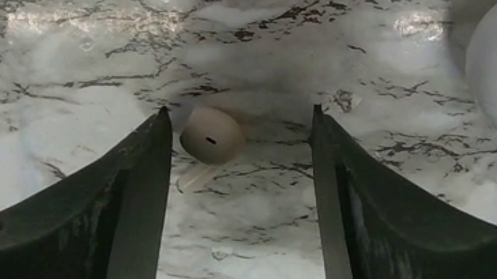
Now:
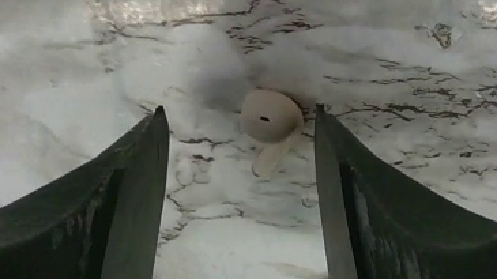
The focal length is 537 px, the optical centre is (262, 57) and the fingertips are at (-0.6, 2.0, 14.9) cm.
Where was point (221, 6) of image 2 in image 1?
[129, 68]
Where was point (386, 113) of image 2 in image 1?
[291, 172]
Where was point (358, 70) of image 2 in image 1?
[265, 131]
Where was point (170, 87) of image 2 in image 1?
[78, 146]
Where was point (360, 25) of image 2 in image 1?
[265, 89]
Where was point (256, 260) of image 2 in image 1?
out of view
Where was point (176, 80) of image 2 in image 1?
[84, 139]
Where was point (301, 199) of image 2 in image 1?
[212, 252]
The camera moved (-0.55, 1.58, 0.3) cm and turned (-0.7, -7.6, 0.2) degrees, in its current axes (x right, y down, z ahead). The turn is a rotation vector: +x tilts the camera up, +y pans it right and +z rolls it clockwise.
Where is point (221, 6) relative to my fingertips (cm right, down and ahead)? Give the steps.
In image 1: (129, 68)
Lens distortion: small
Corrected for the turn = (129, 68) rotated by (0.7, 7.6, -0.2) degrees = (203, 62)
Shift in y = 62 − 6 = 56 px
Pixels from centre = 62 − 57 = 5 px
Depth = (focal length × move down − pixels from centre × move ahead) / shift = (537 × 1.58 − 5 × 0.3) / 56 = (848.46 − 1.5) / 56 = 846.96 / 56 = 15.1 cm
Right of the camera = (x − centre x) × depth / focal length = (221 − 262) × 15.1 / 537 = -1.2 cm
Down from the camera = (y − centre y) × depth / focal length = (6 − 57) × 15.1 / 537 = -1.4 cm
From the fingertips = (right, down, depth) − fingertips = (-1.2, -1.4, 15.1) − (-0.6, 2.0, 14.9) = (-0.6, -3.4, 0.2) cm
Between the fingers? no
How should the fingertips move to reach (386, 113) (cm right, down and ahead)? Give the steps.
In image 1: (291, 172)
Lens distortion: small
Corrected for the turn = (291, 172) rotated by (0.7, 7.6, -0.2) degrees = (364, 167)
Shift in y = 167 − 113 = 54 px
Pixels from centre = 167 − 57 = 110 px
Depth = (focal length × move down − pixels from centre × move ahead) / shift = (537 × 1.58 − 110 × 0.3) / 54 = (848.46 − 33) / 54 = 815.46 / 54 = 15.1 cm
Right of the camera = (x − centre x) × depth / focal length = (386 − 262) × 15.1 / 537 = 3.5 cm
Down from the camera = (y − centre y) × depth / focal length = (113 − 57) × 15.1 / 537 = 1.6 cm
From the fingertips = (right, down, depth) − fingertips = (3.5, 1.6, 15.1) − (-0.6, 2.0, 14.9) = (4.1, -0.4, 0.2) cm
Between the fingers? maybe
